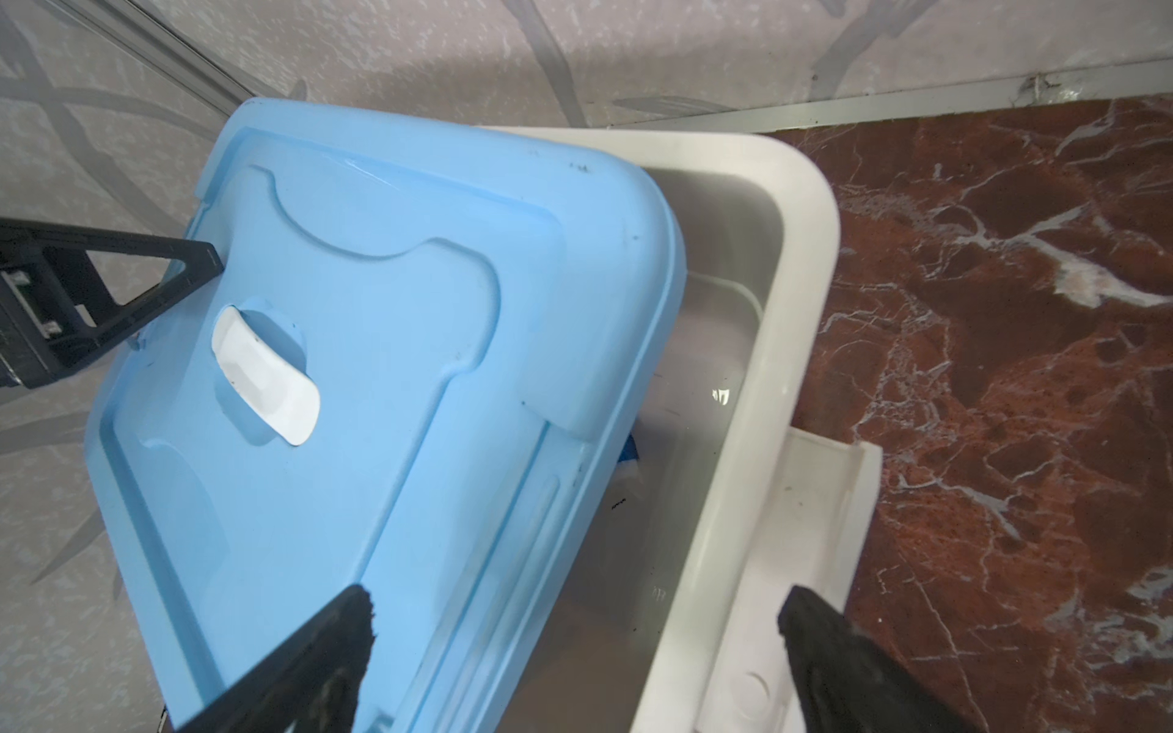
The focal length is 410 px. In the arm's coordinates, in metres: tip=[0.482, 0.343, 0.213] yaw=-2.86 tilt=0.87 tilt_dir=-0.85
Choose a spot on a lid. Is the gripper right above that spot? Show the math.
Lid: at (381, 318)
Where the gripper would land: (585, 596)
Error right in the image: about -0.083 m
Error up in the image: about 0.085 m
Image right, in the arm's axes = (cos(yaw), sin(yaw)) = (cos(-2.86), sin(-2.86)) = (-0.961, -0.278)
Image up, in the arm's axes = (-sin(yaw), cos(yaw)) = (0.278, -0.961)
Move = error right * image right + error up * image up = -0.083 * (-0.961, -0.278) + 0.085 * (0.278, -0.961) = (0.103, -0.059) m
Target = tip + move = (0.482, 0.343) + (0.103, -0.059) = (0.585, 0.284) m
Distance to move = sqrt(0.103^2 + (-0.059)^2) = 0.119 m
Lined up (within 0.02 m)? 0.119 >= 0.02, so no
